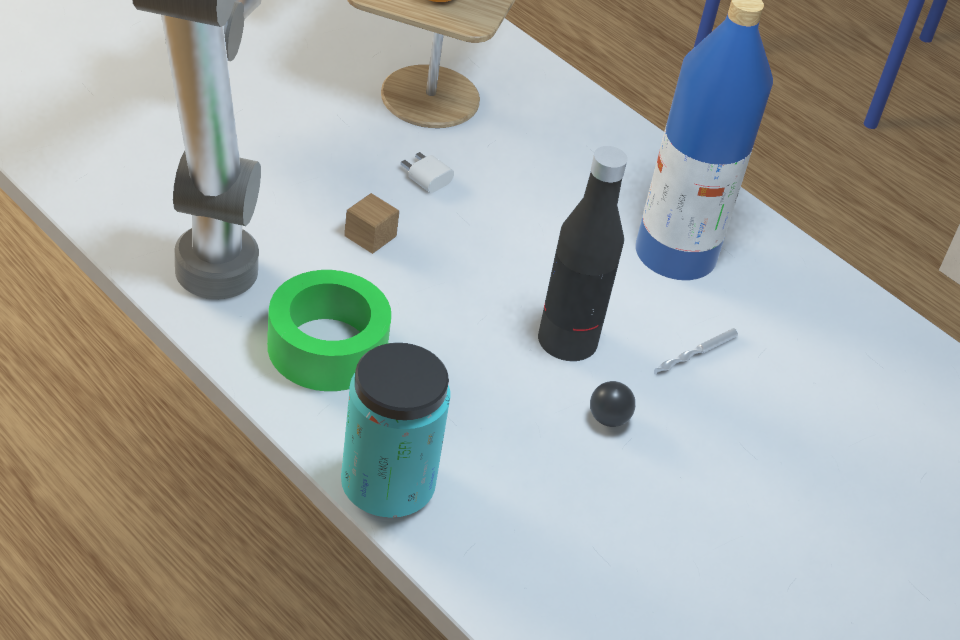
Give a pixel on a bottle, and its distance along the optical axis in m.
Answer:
[585, 263], 1.434 m

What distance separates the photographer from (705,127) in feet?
4.896

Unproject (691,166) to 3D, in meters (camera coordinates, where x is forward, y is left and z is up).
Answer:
(1.527, -0.206, 0.150)

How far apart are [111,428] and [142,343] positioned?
0.182m

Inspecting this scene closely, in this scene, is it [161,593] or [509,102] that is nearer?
[509,102]

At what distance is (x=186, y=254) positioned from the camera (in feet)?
4.960

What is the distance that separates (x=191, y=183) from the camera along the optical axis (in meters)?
1.441

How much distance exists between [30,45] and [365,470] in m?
0.753

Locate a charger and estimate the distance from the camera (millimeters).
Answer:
(429, 172), 1668 millimeters

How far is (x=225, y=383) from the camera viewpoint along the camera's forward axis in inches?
56.97

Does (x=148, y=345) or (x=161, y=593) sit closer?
(x=161, y=593)

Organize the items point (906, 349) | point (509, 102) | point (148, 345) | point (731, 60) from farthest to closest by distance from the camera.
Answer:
point (148, 345) → point (509, 102) → point (906, 349) → point (731, 60)

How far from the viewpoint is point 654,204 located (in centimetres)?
159.0

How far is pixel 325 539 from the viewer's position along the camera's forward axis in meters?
2.248

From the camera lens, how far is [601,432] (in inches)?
57.56

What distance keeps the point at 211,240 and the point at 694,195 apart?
1.551ft

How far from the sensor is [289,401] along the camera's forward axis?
56.74 inches

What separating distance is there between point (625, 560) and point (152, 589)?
0.993 meters

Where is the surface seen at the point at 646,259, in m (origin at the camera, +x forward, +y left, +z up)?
(1.632, -0.173, 0.063)
